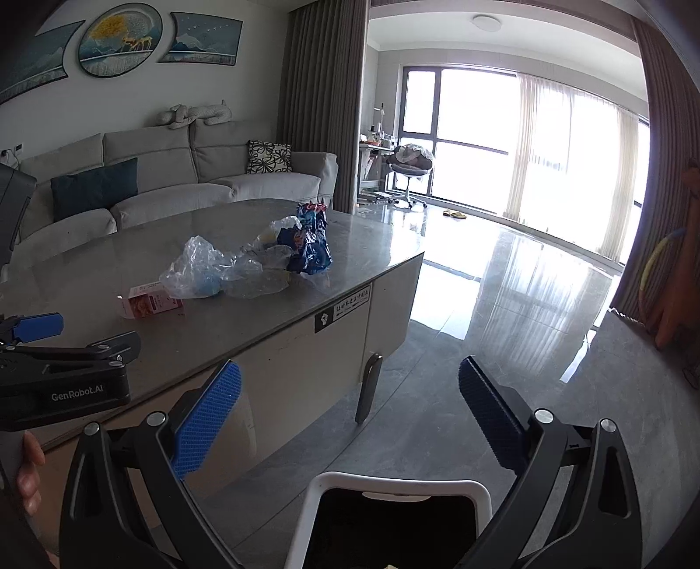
**Question:** what depth is the spot at pixel (444,244) at
Give it in meters.
**Answer:** 1.95 meters, roughly.

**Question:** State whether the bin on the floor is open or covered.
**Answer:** Open at the top

**Question:** The spot at pixel (168,447) or the spot at pixel (311,164): which one is farther away from the camera?
**Answer:** The spot at pixel (311,164) is more distant.

**Question:** Which would the camera see as farther away: the spot at pixel (428,204) or the bin @ (394,490)?
**Answer:** The spot at pixel (428,204).

**Question:** Which one's nearer, the spot at pixel (424,109) or the spot at pixel (491,126)?
**Answer:** The spot at pixel (491,126) is closer.

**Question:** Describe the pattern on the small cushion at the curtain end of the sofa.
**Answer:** It has a dark and light pattern of irregular, branching lines.

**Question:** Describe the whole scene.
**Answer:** A gripper is held over an open white-rimmed bin beside a low, glossy grey table with crumpled plastic, a blue packet and a small red and white box on it. Behind the table is a light grey sofa with cushions beneath three wall pictures. To the right, a shiny tiled floor leads to a bright area with large windows, curtains and a desk chair.

